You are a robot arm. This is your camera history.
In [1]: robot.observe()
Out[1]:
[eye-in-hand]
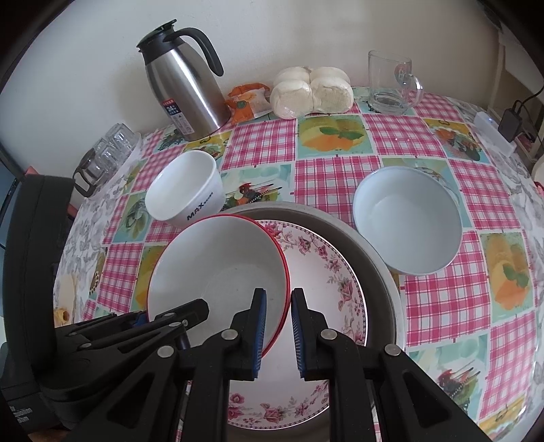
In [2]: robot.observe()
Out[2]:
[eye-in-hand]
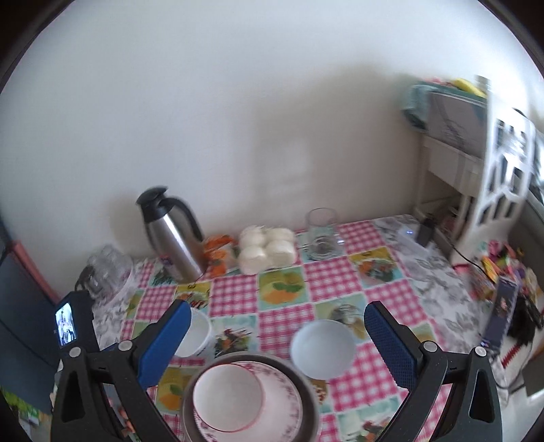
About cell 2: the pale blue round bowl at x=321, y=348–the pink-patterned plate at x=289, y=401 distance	11.7 centimetres
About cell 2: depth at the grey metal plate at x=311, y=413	22.9 centimetres
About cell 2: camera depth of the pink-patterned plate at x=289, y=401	26.2 centimetres
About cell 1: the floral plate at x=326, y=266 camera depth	16.7 centimetres
